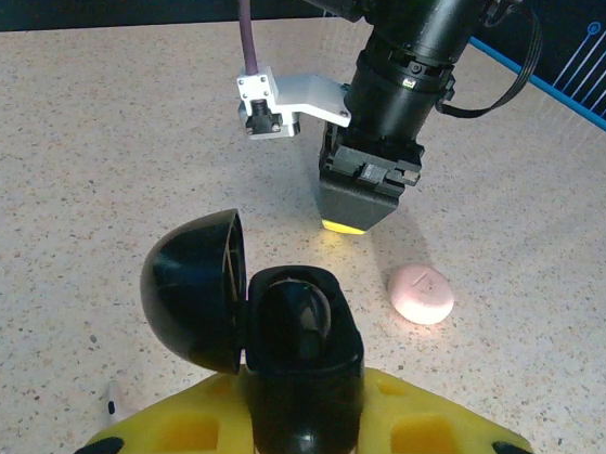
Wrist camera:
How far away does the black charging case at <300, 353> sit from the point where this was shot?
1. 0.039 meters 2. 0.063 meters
2
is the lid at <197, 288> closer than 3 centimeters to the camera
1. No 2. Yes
1
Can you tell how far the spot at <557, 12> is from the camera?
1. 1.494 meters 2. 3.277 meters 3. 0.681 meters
3
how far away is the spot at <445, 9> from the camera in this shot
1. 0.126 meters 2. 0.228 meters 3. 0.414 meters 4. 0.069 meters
2
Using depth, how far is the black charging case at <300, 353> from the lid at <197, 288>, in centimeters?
1.8 centimeters.
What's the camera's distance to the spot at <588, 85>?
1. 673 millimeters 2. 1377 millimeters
1
